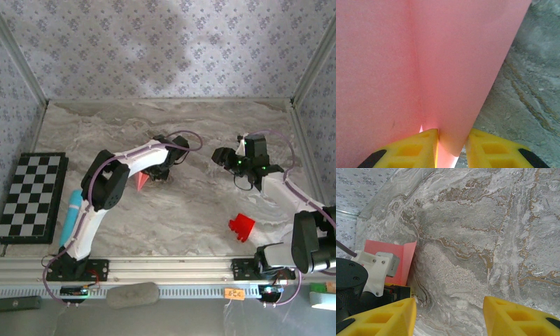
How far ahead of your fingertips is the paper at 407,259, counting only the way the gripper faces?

About 22.2 cm along the axis.

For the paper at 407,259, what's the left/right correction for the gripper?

About 9.8 cm left, I think.

